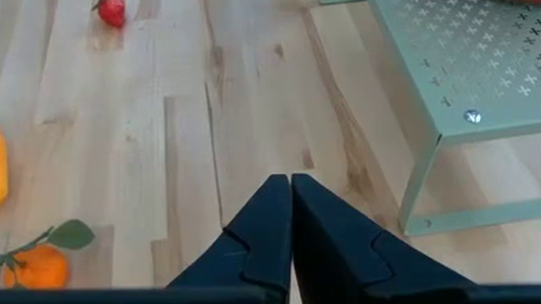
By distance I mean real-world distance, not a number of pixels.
> The spot at (x=248, y=174) and the spot at (x=451, y=167): distance?
17.7 cm
> Distance of the spot at (x=489, y=26) from camera < 15 cm?
Nope
> Find the distance between the spot at (x=191, y=58) and the camera.
48.2 cm
